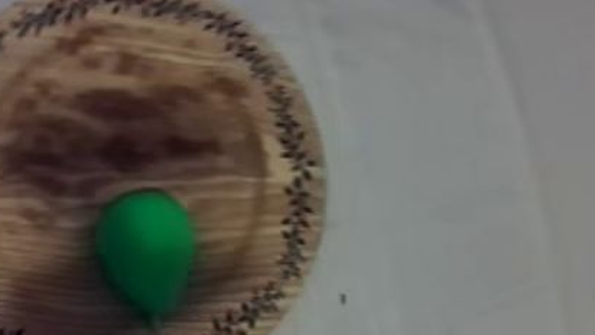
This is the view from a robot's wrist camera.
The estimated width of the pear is 7.1 centimetres.
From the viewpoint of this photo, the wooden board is 33.9 centimetres away.
